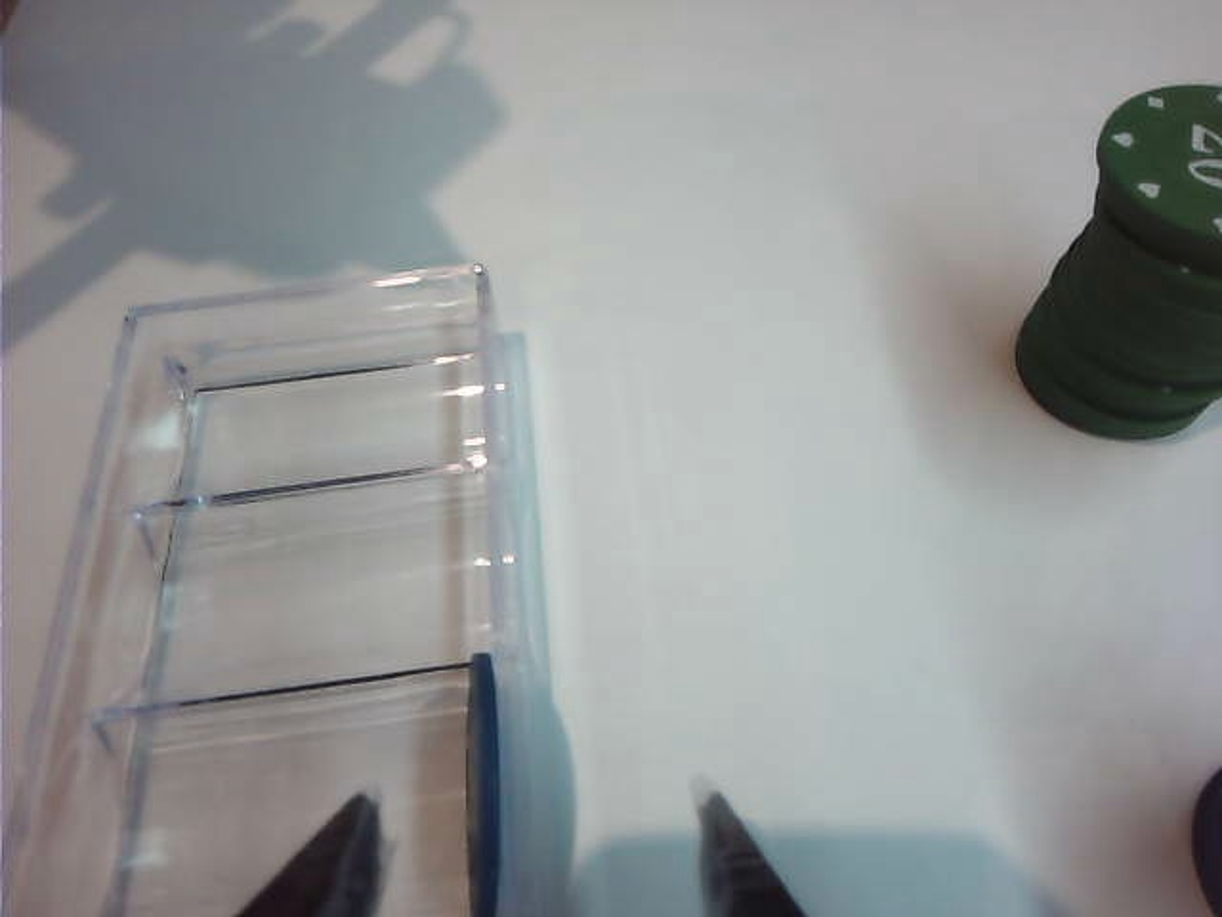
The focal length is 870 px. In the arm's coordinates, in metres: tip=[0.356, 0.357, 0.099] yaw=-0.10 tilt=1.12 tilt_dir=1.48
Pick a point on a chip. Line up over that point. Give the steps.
Chip: pixel (487, 805)
Where the gripper would land: (573, 864)
Offset right in the picture ≈ -0.012 m
Offset up in the picture ≈ 0.006 m
Picture right, in the arm's axes = (cos(yaw), sin(yaw)) = (cos(-0.10), sin(-0.10)) = (0.995, -0.100)
Picture up, in the arm's axes = (-sin(yaw), cos(yaw)) = (0.100, 0.995)
Move = offset right * picture right + offset up * picture up = -0.012 * (0.995, -0.100) + 0.006 * (0.100, 0.995) = (-0.011, 0.007) m
Goal = tip + move = (0.356, 0.357) + (-0.011, 0.007) = (0.345, 0.364) m
Distance to move = sqrt((-0.011)^2 + 0.007^2) = 0.013 m
Lined up before the move (within 0.02 m)? 0.013 < 0.02, so yes
